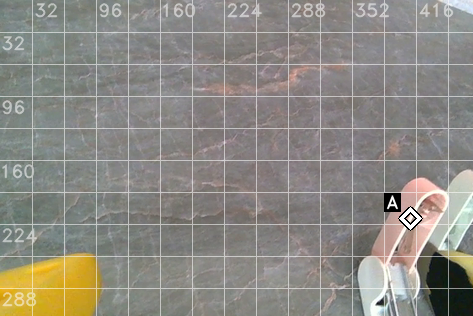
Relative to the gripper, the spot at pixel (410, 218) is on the right.
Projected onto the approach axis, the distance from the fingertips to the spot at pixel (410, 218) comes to 8.3 centimeters.
